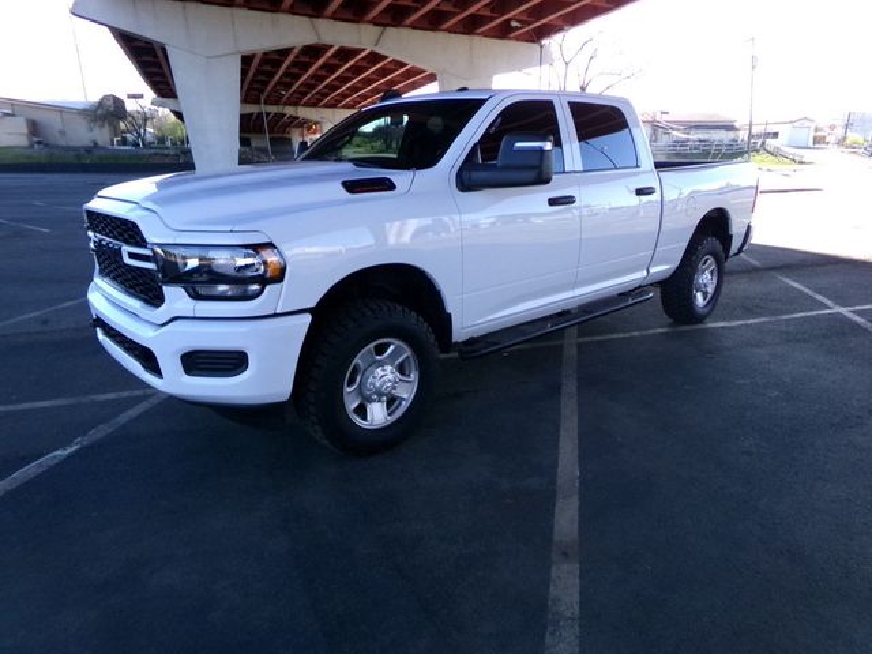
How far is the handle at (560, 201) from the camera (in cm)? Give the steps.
Edge pixels: (547, 202), (576, 199)
Physical span ≈ 19.0 cm
Apparent span = √((576 − 547)² + (202 − 199)²) = 29 px
Focal length ≈ 600 px
Distance = focal length × physical span ÷ apparent span = 600 × 19.0 ÷ 29 = 393.1 cm
